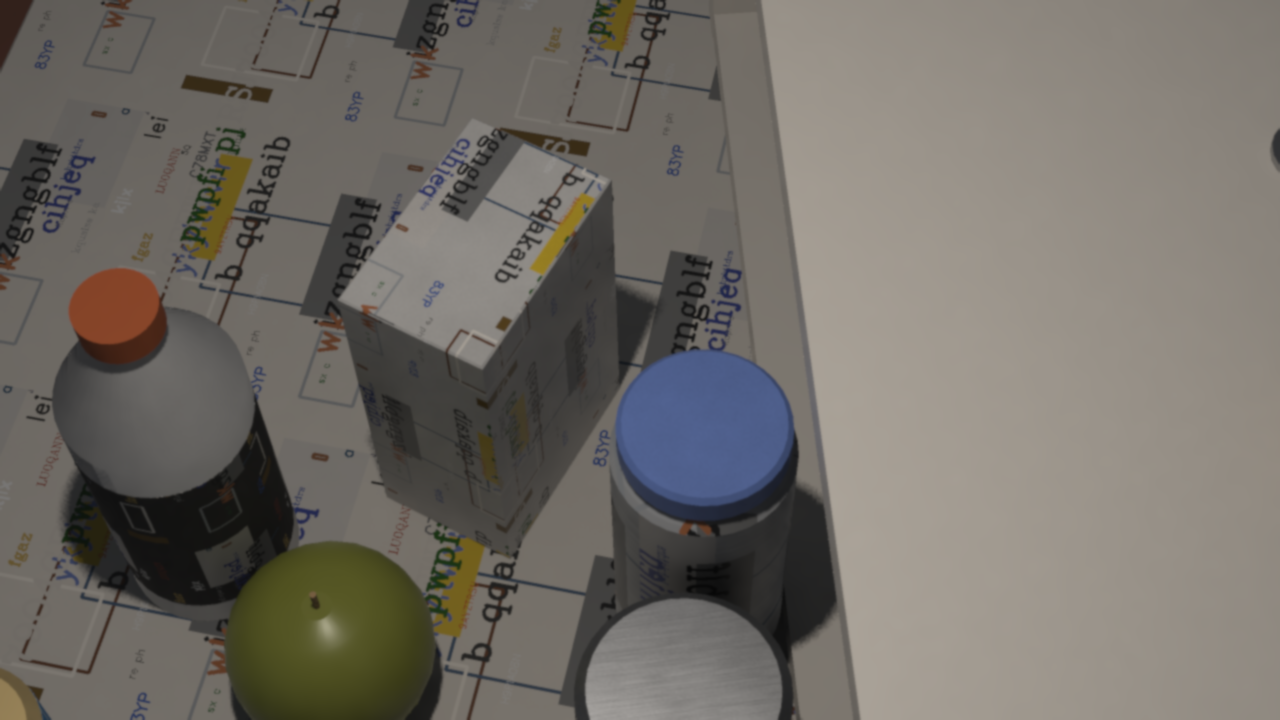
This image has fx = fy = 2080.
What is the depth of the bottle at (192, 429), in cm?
73.3
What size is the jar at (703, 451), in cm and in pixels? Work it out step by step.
Actual size: about 8.9 cm
Edge pixels: (687, 592), (716, 350)
Apparent size = sqrt((716 - 687)^2 + (592 - 350)^2) = 244 px
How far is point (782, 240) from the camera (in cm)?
90.0
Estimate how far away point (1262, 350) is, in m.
0.668
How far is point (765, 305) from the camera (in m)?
0.883
